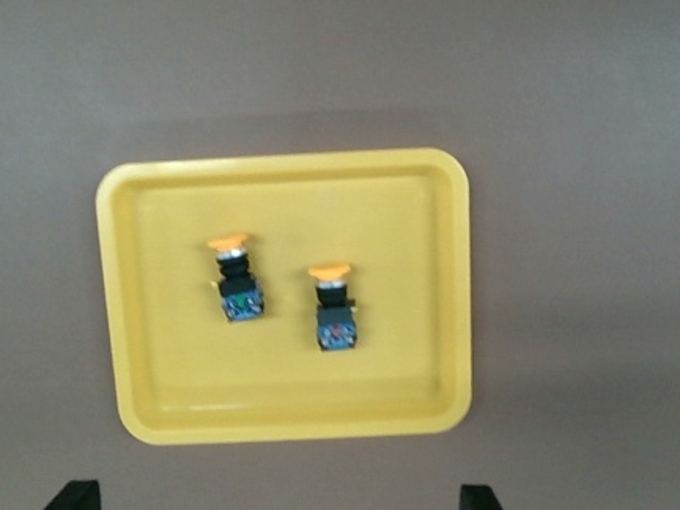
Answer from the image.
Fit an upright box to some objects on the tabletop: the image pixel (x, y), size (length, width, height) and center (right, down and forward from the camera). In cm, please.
1. yellow tray: [184, 373]; [33.2, 26.4, 2.5]; [-4.8, 4.3, 56.9] cm

